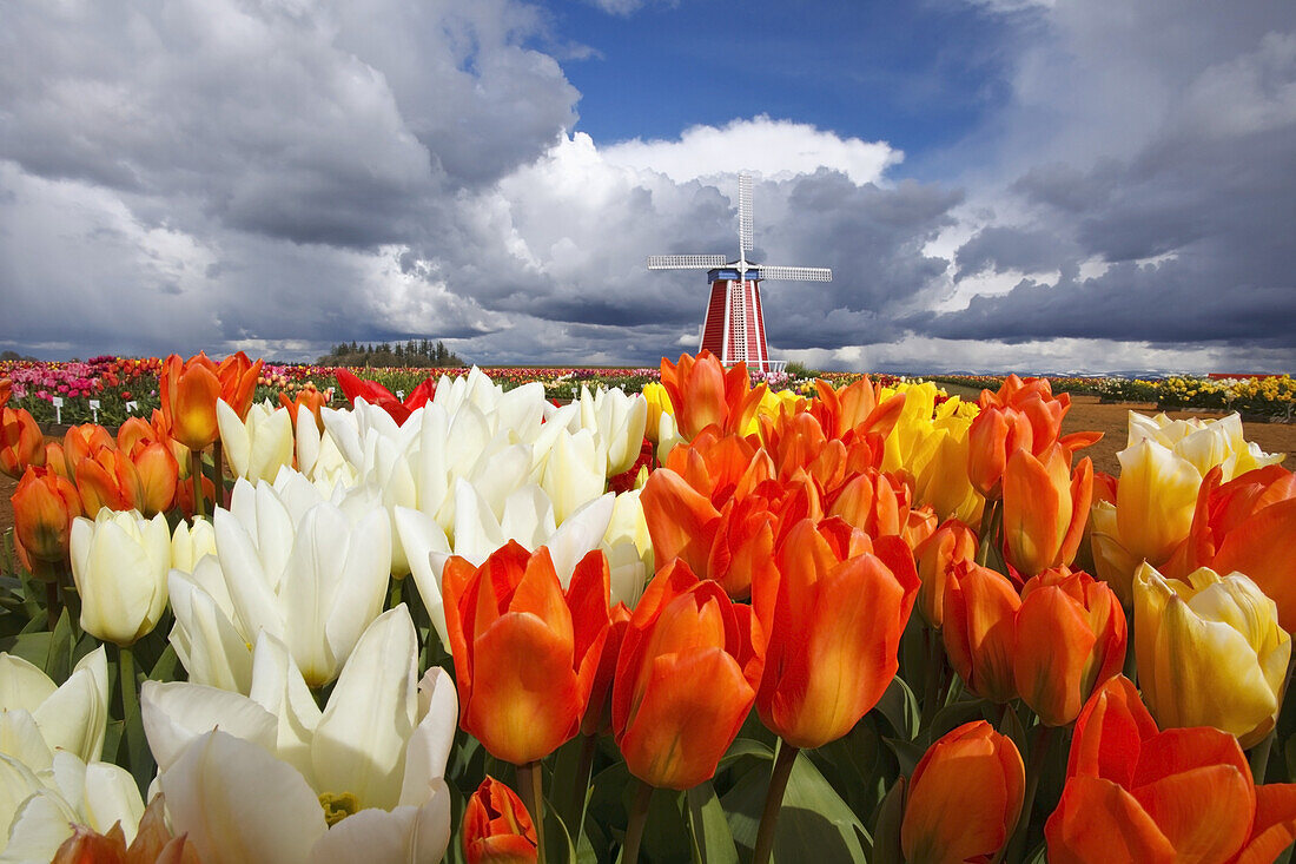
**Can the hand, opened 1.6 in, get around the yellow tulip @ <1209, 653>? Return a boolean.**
False

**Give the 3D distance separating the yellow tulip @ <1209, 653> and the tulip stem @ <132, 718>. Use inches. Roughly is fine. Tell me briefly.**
About 19 in apart.

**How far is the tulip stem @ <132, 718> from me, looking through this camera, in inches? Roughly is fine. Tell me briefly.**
17 in, roughly.

